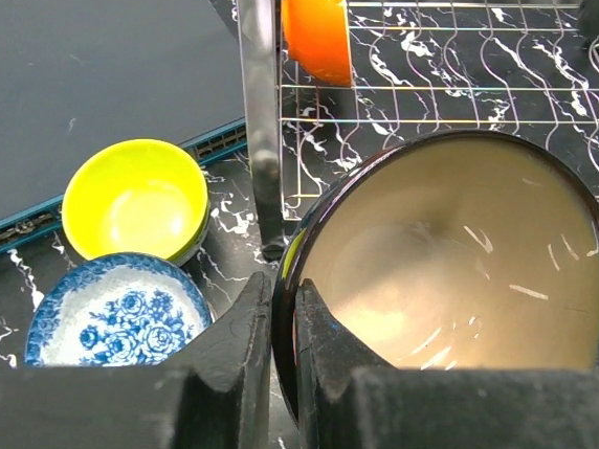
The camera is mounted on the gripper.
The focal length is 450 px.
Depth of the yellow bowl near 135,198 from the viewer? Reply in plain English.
Somewhere near 39.2 centimetres.
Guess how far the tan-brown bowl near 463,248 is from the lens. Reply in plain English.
Around 17.5 centimetres.
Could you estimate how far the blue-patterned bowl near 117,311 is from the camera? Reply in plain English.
Its depth is about 32.6 centimetres.
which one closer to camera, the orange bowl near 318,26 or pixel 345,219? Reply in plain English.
Pixel 345,219 is closest.
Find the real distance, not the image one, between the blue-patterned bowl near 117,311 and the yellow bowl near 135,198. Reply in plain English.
I get 10.9 centimetres.
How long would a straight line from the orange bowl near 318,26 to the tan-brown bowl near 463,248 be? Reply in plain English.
27.6 centimetres
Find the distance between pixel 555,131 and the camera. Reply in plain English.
About 48.5 centimetres.
